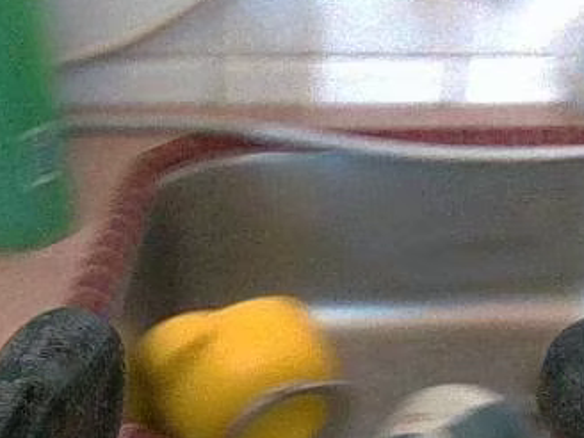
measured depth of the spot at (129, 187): 416 millimeters
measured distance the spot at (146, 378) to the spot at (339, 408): 116 millimeters
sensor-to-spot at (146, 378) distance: 365 millimeters
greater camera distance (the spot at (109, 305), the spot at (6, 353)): the spot at (109, 305)
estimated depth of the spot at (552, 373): 100 millimeters
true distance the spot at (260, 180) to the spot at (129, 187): 110 millimeters
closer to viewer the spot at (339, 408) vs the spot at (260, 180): the spot at (339, 408)
